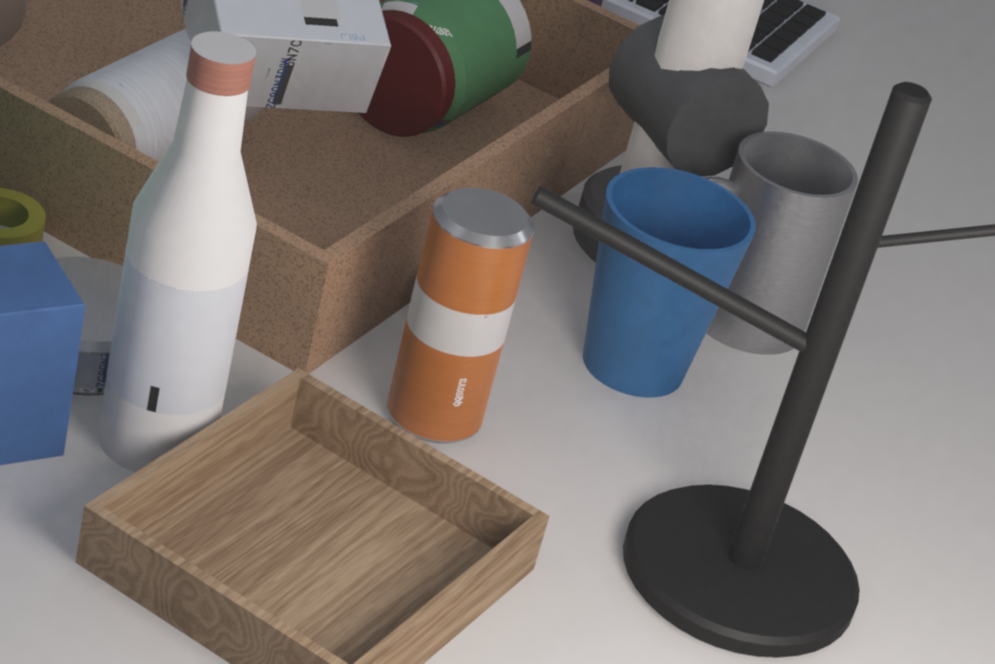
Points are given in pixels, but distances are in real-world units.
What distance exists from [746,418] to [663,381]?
2.11 inches

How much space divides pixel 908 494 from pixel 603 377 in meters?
0.182

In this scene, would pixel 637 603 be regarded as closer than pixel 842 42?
Yes

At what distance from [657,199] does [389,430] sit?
9.37 inches

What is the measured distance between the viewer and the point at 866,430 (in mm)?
1362

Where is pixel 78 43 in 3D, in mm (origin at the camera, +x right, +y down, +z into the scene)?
(-271, -187, 1525)

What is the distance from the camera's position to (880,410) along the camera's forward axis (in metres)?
1.382

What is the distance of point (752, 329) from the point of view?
54.84 inches

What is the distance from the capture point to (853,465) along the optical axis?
133.0 cm

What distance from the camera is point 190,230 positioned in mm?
1110

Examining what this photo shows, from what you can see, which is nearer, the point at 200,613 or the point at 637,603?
the point at 200,613

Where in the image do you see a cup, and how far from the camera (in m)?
[644,305], 1.297 m

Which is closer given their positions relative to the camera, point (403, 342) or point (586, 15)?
point (403, 342)

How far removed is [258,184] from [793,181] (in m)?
0.323

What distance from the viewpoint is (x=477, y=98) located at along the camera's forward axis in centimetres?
151.1

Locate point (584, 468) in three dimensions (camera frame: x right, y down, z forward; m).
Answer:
(0.047, 0.074, 1.273)

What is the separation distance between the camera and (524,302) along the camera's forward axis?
54.90 inches

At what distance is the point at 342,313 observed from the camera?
1.290 m

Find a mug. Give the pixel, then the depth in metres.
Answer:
(784,231), 1.355 metres
